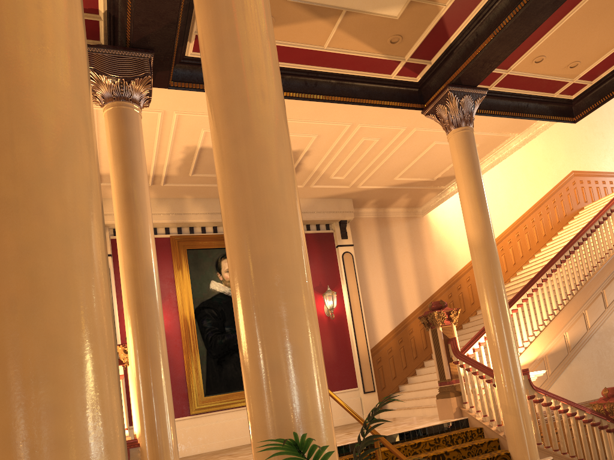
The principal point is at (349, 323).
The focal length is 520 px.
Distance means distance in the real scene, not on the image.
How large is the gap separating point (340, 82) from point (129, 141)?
2.92m

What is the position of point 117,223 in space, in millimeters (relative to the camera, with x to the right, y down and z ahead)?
(-2257, -964, 5066)

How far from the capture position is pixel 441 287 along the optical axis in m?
12.7

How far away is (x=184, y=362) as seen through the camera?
9.71 m

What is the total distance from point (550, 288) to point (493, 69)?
387 cm

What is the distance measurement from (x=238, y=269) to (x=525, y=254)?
13.0 metres

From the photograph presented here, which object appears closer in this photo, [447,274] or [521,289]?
[521,289]

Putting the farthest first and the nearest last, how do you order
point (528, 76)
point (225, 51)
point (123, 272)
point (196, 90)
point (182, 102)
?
point (528, 76) → point (182, 102) → point (196, 90) → point (123, 272) → point (225, 51)

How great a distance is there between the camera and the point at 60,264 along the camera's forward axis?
1.07 metres

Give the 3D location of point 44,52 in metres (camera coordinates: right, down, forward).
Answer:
(-0.67, -0.59, 1.13)

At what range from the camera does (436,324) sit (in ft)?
25.4

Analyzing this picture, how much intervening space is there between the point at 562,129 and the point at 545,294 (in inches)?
355

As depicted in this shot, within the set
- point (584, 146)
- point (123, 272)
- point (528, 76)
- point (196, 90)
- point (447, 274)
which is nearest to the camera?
point (123, 272)

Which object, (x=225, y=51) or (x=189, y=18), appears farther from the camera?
(x=189, y=18)

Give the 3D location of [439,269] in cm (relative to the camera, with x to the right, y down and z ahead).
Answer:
(221, -130, 1277)

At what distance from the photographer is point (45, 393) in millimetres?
998

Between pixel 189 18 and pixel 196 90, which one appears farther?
pixel 196 90

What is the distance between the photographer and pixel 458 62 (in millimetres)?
6596

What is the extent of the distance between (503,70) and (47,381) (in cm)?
771

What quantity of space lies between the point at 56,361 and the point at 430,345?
11507 millimetres

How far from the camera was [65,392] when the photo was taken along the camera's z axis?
102 cm

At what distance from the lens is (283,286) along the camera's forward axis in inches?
83.3

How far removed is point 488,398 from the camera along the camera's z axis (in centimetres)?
710
